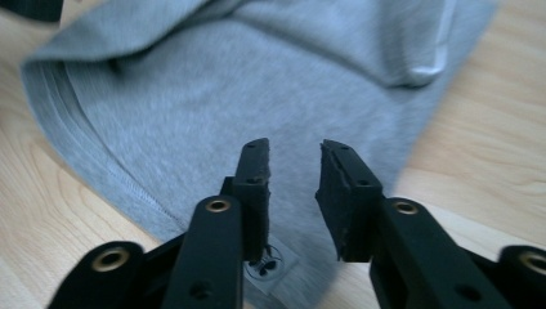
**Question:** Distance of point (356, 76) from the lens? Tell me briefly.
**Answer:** Roughly 0.172 m.

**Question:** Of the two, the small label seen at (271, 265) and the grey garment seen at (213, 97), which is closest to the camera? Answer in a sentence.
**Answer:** It's the small label.

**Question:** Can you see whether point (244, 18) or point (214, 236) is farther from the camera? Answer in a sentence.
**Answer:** I think point (244, 18).

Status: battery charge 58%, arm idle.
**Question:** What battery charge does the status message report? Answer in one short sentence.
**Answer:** The battery charge is 58%.

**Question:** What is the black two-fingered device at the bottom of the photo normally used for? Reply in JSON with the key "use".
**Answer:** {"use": "gripping and picking up objects"}

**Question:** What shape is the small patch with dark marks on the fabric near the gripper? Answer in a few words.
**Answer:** Roughly square

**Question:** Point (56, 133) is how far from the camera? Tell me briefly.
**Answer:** Maybe 0.169 m.

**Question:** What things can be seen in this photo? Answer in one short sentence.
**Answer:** A grey piece of fabric with a small patch lies on a light wooden surface, with black gripper jaws in front of it.

